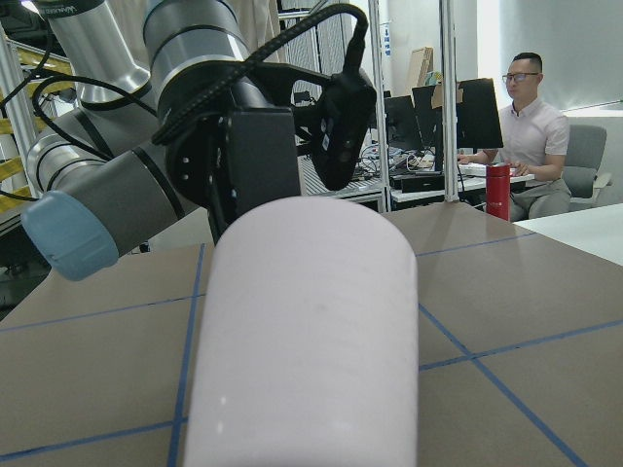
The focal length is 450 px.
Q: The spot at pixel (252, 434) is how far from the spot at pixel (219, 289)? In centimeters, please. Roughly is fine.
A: 6 centimeters.
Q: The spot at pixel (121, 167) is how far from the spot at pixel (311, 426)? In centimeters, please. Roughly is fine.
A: 32 centimeters.
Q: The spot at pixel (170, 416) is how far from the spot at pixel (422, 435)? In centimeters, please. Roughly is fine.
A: 31 centimeters.
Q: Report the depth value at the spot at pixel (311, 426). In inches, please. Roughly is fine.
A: 5 inches.
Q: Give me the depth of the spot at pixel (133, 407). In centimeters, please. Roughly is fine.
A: 61 centimeters.
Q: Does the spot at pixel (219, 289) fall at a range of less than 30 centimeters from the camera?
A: Yes.
